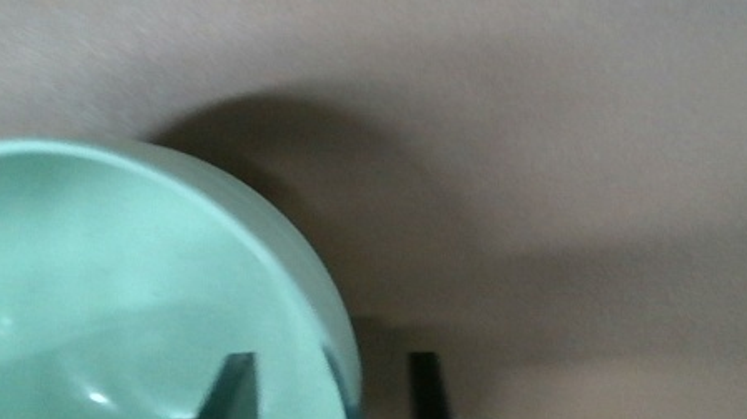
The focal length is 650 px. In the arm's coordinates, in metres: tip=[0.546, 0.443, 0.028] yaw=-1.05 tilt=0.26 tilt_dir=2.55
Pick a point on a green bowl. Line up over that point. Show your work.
Green bowl: at (47, 291)
Spot straight below the gripper: (363, 321)
Gap right in the image: about -0.088 m
Gap up in the image: about 0.013 m
Image right, in the arm's axes = (cos(yaw), sin(yaw)) = (cos(-1.05), sin(-1.05)) = (0.498, -0.867)
Image up, in the arm's axes = (-sin(yaw), cos(yaw)) = (0.867, 0.498)
Move = gap right * image right + gap up * image up = -0.088 * (0.498, -0.867) + 0.013 * (0.867, 0.498) = (-0.033, 0.083) m
Goal = tip + move = (0.546, 0.443) + (-0.033, 0.083) = (0.513, 0.526) m
Distance to move = sqrt((-0.033)^2 + 0.083^2) = 0.089 m
Lined up before the move (within 0.02 m)? 0.089 >= 0.02, so no
